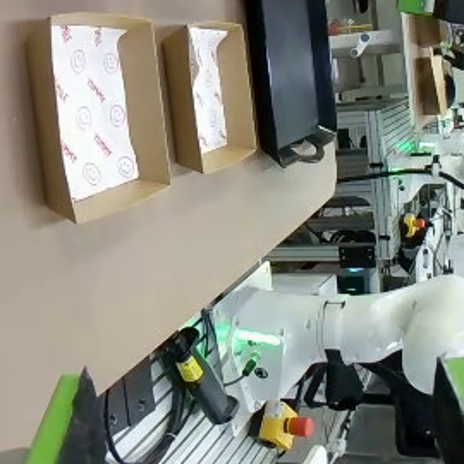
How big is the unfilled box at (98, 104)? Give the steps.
Physical size ≈ 15.5 cm
Endpoints: (87, 13), (112, 212)
Size in pixels = √((112 - 87)² + (212 - 13)²) = 201 px
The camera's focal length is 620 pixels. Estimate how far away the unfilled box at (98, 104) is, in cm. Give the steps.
Distance from the camera = focal length · physical size / size in pixels = 620 · 15.5 / 201 = 47.8 cm
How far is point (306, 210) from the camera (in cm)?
98.7
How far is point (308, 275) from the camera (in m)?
2.725
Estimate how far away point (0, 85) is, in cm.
38.4
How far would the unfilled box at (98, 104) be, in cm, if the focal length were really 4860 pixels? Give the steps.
Distance from the camera = focal length · physical size / size in pixels = 4860 · 15.5 / 201 = 374.8 cm
